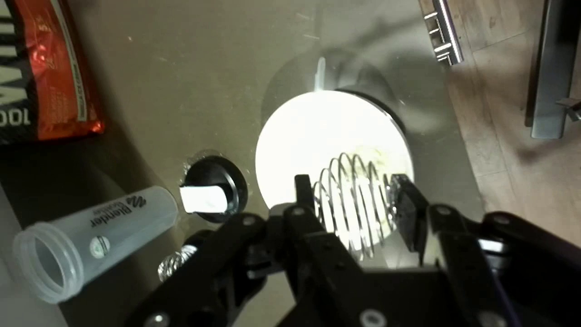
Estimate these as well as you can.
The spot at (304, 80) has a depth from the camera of 39.2 cm.
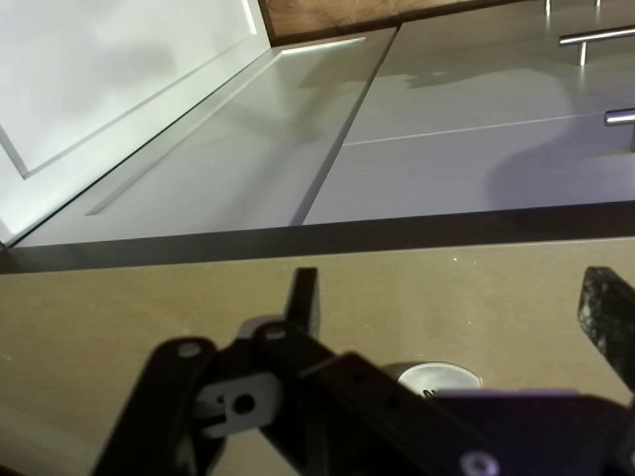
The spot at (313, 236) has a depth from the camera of 35.4 cm.
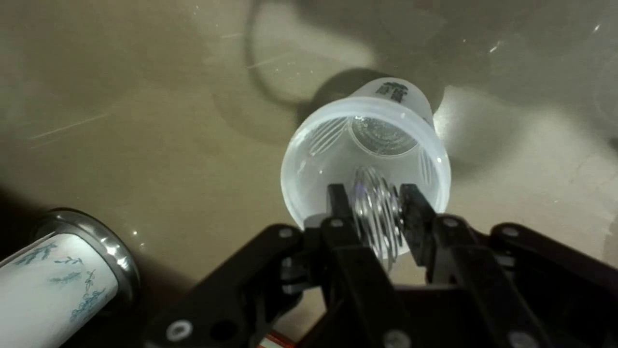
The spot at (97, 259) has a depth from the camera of 47.9 cm.
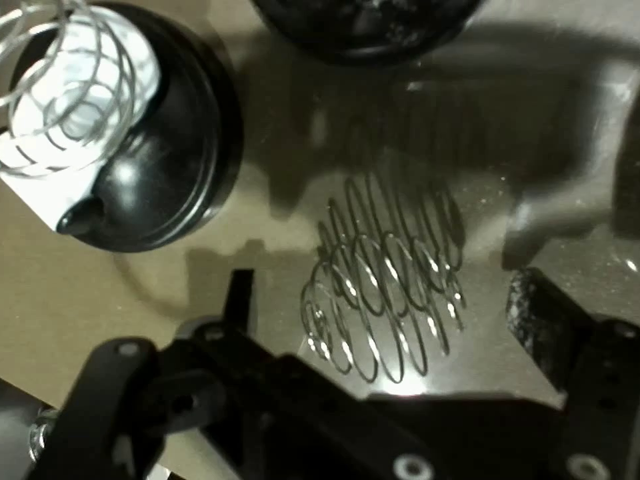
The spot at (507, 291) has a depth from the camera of 18.6 cm.
